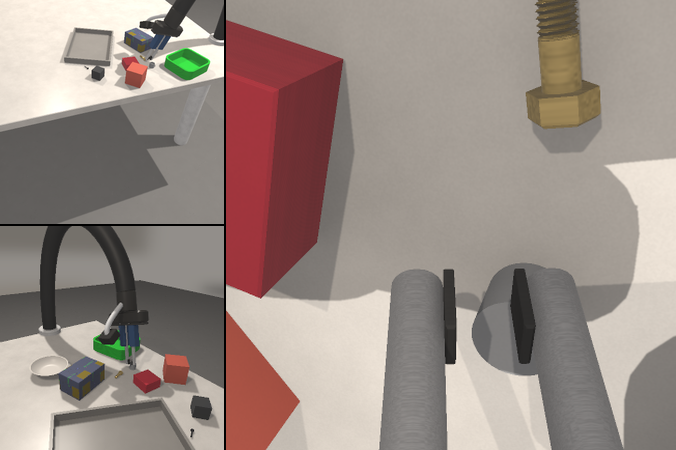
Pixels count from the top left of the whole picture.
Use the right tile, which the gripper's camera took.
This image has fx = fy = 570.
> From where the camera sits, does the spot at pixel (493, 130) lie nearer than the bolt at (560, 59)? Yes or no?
No.
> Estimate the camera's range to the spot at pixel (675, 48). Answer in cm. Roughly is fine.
11 cm.
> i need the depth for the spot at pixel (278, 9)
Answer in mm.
129 mm.
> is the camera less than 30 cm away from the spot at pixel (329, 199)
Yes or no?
Yes.
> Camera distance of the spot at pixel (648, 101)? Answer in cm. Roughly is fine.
12 cm.
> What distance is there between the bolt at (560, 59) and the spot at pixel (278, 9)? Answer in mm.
66 mm.
